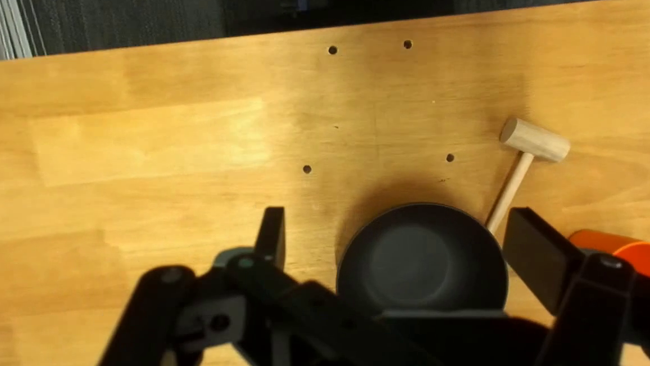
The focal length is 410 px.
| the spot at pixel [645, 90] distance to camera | 45.3 cm |
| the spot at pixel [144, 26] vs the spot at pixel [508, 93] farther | the spot at pixel [144, 26] |
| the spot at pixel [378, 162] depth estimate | 46.8 cm |
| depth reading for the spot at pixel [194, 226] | 48.1 cm |
